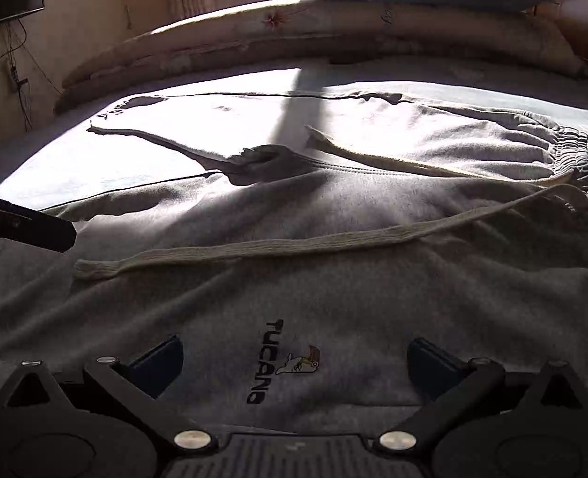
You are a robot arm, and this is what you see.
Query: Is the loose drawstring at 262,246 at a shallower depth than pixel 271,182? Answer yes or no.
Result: yes
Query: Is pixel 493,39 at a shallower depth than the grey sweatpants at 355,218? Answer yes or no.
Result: no
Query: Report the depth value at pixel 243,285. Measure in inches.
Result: about 7.5in
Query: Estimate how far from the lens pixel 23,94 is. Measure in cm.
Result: about 133.3cm
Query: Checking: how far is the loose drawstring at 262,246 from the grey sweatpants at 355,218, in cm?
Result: about 6.2cm
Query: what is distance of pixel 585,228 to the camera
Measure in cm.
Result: about 16.6cm
